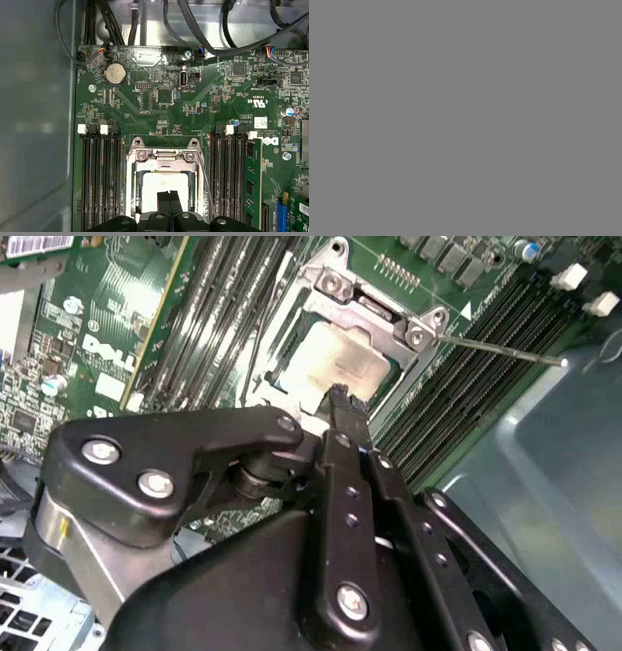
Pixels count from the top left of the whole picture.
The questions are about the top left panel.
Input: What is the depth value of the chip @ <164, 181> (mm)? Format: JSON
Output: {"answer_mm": 191}
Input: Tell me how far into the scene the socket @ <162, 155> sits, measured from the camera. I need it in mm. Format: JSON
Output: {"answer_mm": 194}
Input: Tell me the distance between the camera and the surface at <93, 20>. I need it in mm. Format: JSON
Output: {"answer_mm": 209}
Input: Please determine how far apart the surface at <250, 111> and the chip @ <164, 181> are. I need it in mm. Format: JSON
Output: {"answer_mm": 109}
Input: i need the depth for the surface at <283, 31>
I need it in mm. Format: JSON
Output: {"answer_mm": 193}
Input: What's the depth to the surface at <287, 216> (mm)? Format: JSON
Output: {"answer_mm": 189}
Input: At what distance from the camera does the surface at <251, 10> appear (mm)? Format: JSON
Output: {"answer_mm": 215}
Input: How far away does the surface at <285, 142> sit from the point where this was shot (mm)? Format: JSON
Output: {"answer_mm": 202}
